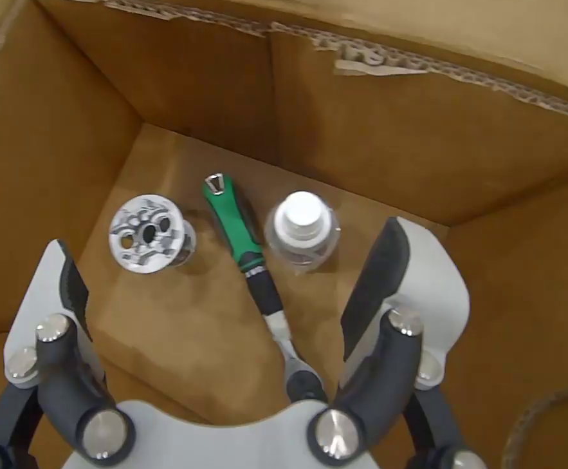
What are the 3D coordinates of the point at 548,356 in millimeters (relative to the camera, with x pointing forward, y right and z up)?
(132, 100, -47)

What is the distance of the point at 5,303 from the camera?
208 mm

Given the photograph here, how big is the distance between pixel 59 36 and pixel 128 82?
0.174 ft

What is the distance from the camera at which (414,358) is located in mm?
78

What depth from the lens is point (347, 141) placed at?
0.193 meters

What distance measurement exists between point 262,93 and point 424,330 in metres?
0.142

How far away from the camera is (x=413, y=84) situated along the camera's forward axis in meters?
0.131

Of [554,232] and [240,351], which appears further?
[240,351]

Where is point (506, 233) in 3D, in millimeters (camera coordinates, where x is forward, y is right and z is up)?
(190, 123, -1)

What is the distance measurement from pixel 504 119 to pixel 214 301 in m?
0.224

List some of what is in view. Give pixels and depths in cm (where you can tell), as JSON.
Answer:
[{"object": "round metal spool", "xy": [150, 233], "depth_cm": 21.6}, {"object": "white cap", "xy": [302, 230]}, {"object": "green-handled ratchet wrench", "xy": [238, 228], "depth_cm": 25.0}]

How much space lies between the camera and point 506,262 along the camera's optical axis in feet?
0.590

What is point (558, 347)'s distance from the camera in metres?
0.128

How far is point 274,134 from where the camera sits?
0.716ft

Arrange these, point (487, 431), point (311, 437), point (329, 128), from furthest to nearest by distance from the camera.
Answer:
1. point (329, 128)
2. point (487, 431)
3. point (311, 437)

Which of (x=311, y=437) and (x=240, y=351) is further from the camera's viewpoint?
(x=240, y=351)

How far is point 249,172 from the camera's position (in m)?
0.278

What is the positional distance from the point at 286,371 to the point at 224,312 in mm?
65
